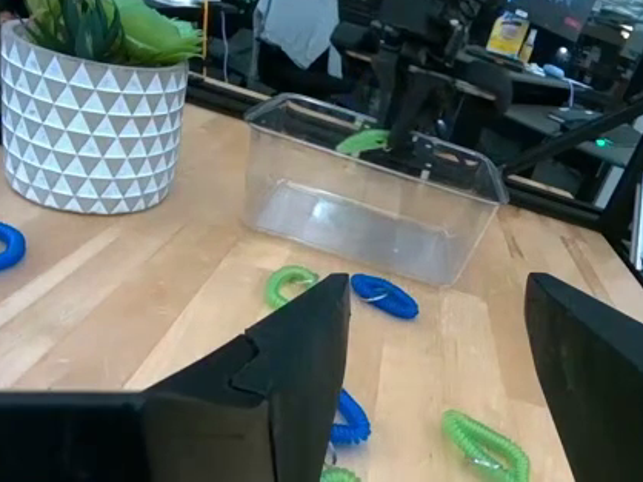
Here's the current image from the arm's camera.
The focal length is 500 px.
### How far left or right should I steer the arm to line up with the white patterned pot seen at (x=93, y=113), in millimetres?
That's 236mm left.

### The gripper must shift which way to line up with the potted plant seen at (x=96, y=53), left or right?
Left!

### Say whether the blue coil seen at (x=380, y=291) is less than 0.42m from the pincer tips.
yes

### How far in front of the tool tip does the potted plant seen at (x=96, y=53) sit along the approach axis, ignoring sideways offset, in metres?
0.280m from the fingertips.

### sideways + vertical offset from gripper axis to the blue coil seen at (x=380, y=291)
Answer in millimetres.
To line the gripper up with the blue coil seen at (x=380, y=291) in its own frame, it should move 24mm left and 151mm down.

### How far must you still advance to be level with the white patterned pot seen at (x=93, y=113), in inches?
Close to 10.7in.

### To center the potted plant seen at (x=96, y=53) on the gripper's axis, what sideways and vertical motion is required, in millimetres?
It's 230mm left and 40mm up in the gripper's frame.

